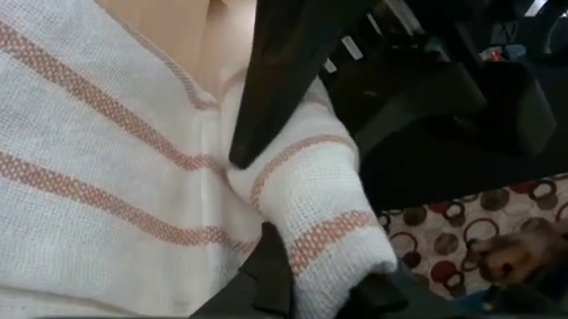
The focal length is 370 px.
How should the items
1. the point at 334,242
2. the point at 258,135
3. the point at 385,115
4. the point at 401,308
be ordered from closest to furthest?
the point at 401,308
the point at 334,242
the point at 258,135
the point at 385,115

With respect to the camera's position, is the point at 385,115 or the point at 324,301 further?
the point at 385,115

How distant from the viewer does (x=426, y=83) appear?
5.29 inches

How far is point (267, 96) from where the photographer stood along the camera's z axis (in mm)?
114

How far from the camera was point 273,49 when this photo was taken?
0.390 ft

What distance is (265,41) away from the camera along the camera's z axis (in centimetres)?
12.3

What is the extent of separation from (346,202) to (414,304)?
1.27 inches

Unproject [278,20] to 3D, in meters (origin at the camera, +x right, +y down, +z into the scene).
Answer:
(-0.002, -0.045, 0.121)

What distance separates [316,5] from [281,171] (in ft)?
0.17

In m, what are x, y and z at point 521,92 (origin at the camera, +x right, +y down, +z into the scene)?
(0.098, -0.027, 0.156)

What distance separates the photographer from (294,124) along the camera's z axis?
0.370 feet

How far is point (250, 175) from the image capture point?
0.365ft

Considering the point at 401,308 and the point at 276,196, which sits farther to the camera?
the point at 276,196

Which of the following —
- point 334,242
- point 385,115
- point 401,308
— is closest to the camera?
point 401,308

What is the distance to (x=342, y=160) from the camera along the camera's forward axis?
10.0 centimetres

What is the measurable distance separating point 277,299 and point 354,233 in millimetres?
27

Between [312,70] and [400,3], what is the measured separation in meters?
0.06

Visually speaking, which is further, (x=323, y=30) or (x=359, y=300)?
(x=323, y=30)

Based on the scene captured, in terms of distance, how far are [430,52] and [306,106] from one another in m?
0.06

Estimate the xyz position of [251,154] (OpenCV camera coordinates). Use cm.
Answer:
(-1.0, -0.1, 11.2)

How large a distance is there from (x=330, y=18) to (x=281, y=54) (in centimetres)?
1.8

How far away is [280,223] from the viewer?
92mm

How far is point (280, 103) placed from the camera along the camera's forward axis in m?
0.11
